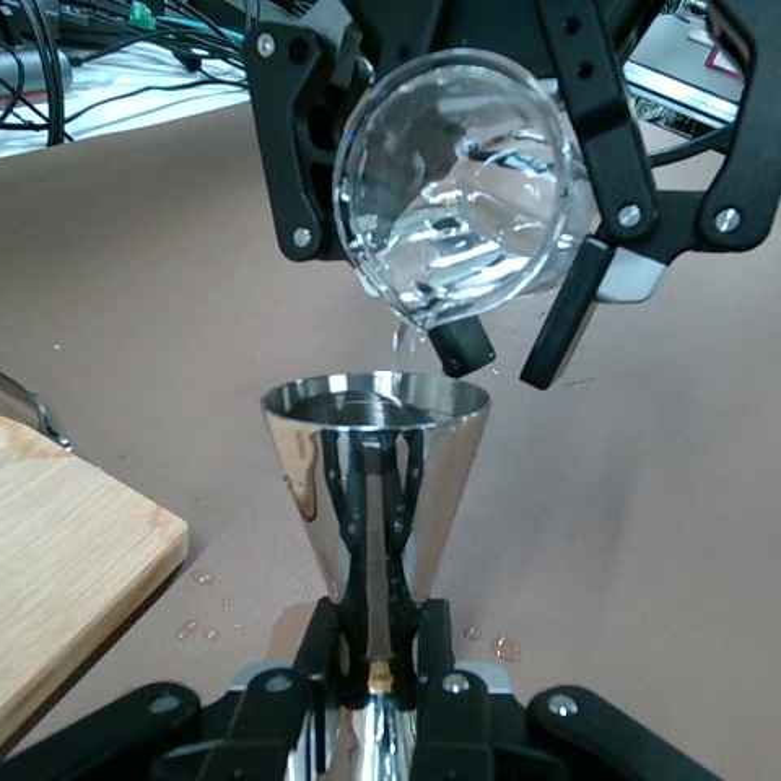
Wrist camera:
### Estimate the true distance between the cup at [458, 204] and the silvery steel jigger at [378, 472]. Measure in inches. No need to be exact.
Approx. 3 in.

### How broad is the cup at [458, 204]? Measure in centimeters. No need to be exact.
Approx. 6 cm.

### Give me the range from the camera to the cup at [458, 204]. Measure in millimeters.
Approx. 163 mm.

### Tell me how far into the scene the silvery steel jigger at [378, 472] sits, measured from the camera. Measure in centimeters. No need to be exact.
Approx. 11 cm.

